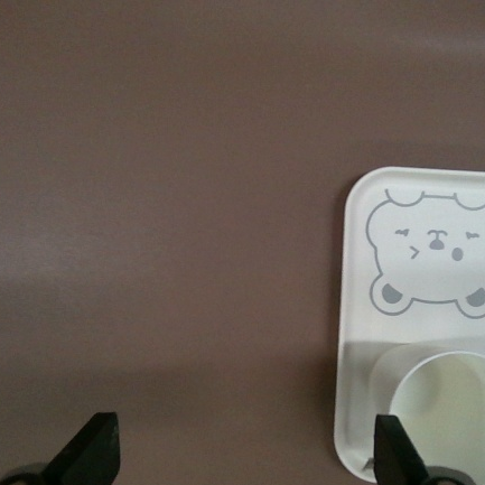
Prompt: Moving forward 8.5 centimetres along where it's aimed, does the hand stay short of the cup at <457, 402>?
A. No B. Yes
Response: B. Yes

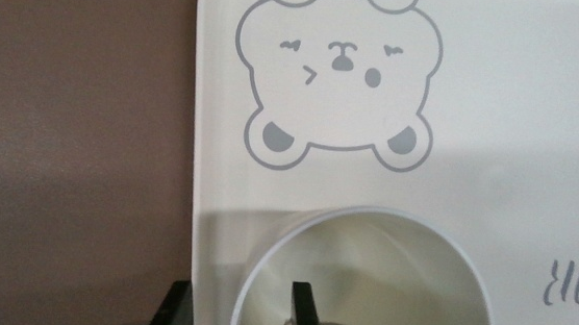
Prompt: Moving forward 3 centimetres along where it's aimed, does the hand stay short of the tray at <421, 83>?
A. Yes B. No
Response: A. Yes

